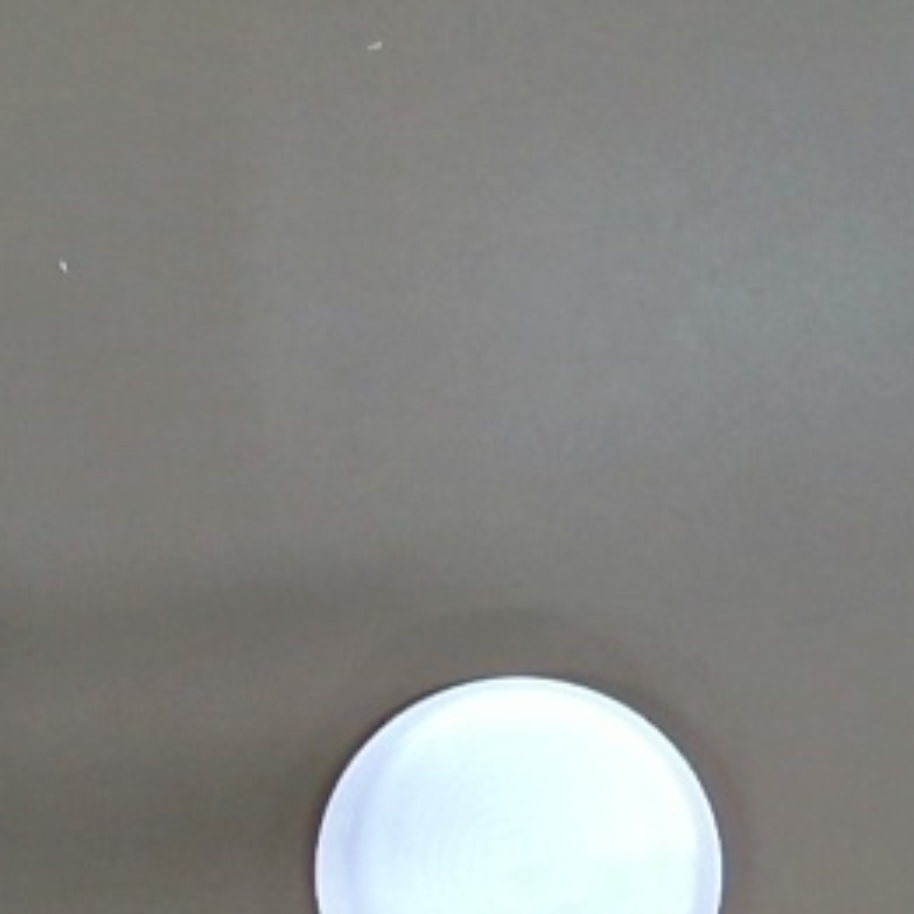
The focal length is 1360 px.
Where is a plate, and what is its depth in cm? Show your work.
Location: (520, 817)
Opposite edges: (316, 871), (719, 871)
Size in the image = 719 − 316 = 403 px
Physical size ≈ 18.4 cm
Depth = focal length × physical size / size in the image = 1360 × 18.4 / 403 = 62.1 cm
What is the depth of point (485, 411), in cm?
60.5
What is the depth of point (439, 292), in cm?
59.8
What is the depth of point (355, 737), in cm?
62.5
